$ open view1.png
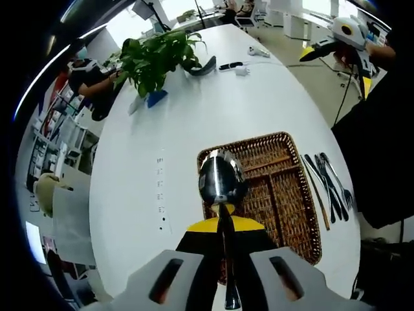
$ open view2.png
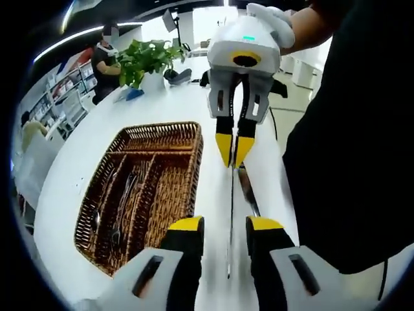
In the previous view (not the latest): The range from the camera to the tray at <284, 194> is 0.31 meters.
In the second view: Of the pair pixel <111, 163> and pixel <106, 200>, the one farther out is pixel <111, 163>.
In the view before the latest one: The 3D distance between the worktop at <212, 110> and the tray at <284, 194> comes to 0.36 meters.
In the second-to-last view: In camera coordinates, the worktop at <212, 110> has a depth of 0.47 meters.
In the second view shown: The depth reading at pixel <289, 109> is 1.83 meters.
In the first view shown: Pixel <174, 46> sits 0.35 meters from the camera.
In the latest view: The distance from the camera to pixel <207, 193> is 0.25 meters.
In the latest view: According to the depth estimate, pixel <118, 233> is 0.18 meters from the camera.
